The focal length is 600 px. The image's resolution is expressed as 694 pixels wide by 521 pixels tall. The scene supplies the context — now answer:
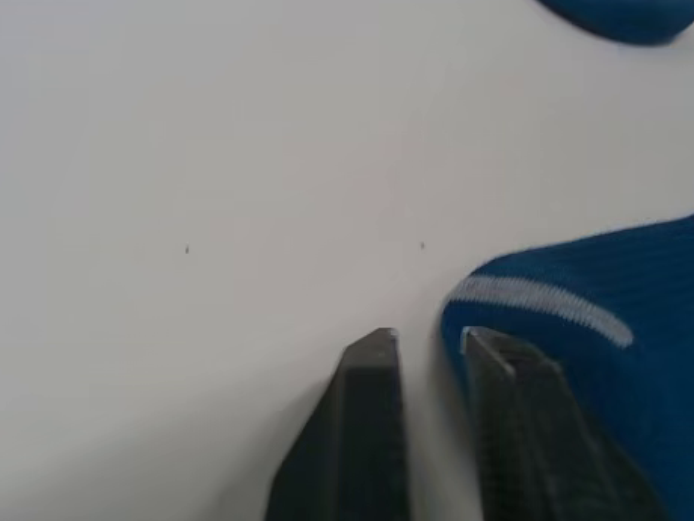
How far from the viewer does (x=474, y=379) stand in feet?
0.278

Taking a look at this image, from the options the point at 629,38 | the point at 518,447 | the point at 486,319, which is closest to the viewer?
the point at 518,447

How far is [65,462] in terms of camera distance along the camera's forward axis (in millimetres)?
97

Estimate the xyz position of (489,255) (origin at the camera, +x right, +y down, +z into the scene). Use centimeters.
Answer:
(3.4, -0.1, 14.2)

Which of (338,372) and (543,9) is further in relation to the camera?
(543,9)

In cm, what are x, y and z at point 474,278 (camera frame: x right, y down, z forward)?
(2.6, 0.4, 12.4)

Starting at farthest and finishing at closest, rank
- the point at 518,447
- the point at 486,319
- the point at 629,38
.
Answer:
the point at 629,38 > the point at 486,319 > the point at 518,447

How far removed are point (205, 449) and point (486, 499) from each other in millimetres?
50

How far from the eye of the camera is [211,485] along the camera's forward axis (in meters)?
0.099

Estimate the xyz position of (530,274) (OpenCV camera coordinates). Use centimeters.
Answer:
(3.7, 0.3, 12.0)

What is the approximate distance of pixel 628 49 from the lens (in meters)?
0.250

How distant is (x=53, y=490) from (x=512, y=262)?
3.71 inches

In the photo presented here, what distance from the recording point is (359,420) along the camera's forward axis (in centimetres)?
6.8

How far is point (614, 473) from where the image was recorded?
0.060 metres

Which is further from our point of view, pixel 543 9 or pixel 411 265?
pixel 543 9

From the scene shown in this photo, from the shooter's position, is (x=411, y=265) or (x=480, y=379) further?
(x=411, y=265)

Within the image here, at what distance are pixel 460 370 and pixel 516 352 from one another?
33 mm

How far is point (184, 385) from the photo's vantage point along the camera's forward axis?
10.9 centimetres

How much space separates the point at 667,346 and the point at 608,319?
17 millimetres

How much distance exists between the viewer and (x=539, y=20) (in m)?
0.245

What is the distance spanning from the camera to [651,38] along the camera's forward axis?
253mm
